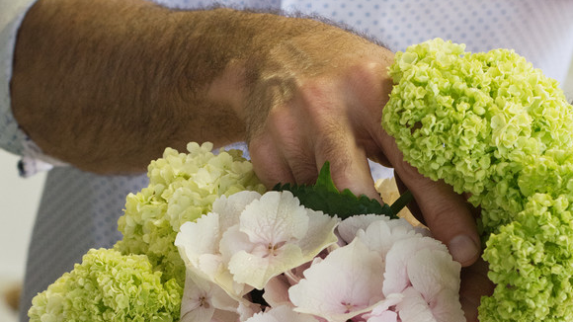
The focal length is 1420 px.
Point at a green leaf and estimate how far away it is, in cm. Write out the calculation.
Position in the image: (340, 199)
Edge pixels: (276, 186), (400, 209)
Apparent span = √((400 - 276)² + (209 - 186)²) = 126 px
Real span ≈ 5.8 cm
Depth = focal length × real span / apparent span = 1420 × 5.8 / 126 = 65.4 cm
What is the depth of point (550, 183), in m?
0.590
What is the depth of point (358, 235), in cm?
62.8
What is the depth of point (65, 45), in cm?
97.8
